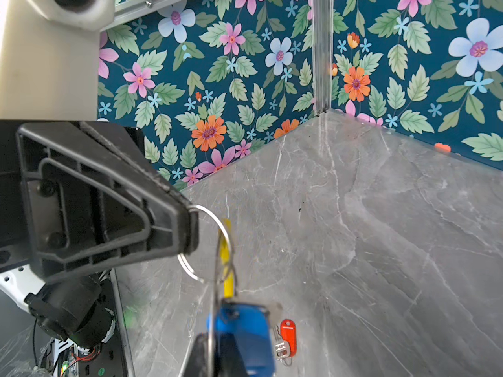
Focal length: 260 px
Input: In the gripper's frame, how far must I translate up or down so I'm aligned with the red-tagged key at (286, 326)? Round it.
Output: Down: 25 centimetres
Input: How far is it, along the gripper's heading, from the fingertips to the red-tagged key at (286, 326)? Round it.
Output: Around 20 centimetres
